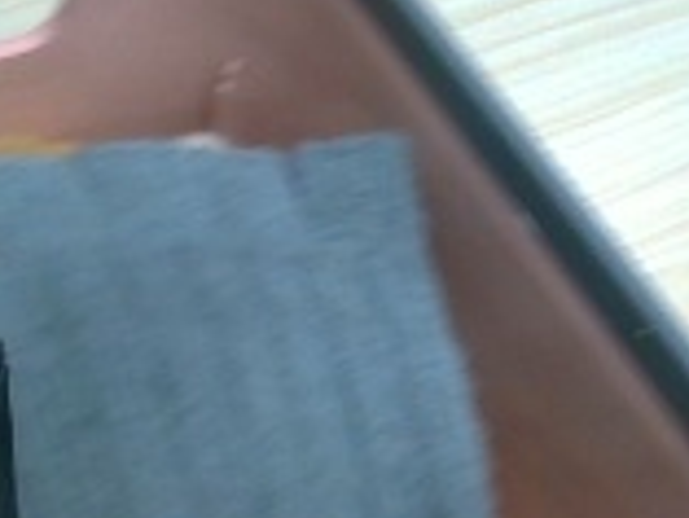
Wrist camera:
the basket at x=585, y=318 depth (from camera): 17.4 cm.
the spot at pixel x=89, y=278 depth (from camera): 18.4 cm.
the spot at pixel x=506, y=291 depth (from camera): 19.0 cm.
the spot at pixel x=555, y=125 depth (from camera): 31.7 cm.
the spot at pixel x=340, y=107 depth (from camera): 22.2 cm.
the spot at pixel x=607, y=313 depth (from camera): 17.0 cm.
